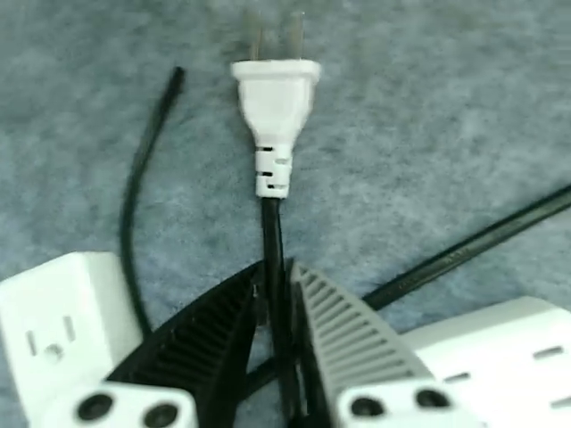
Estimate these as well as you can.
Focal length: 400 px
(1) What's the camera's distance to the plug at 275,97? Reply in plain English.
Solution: The depth is 5.5 inches.
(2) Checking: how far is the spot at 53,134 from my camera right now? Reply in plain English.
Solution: That's 6.5 inches.
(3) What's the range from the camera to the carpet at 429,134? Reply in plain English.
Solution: 5.7 inches or so.
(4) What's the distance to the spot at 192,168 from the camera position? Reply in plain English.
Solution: Approximately 6.3 inches.
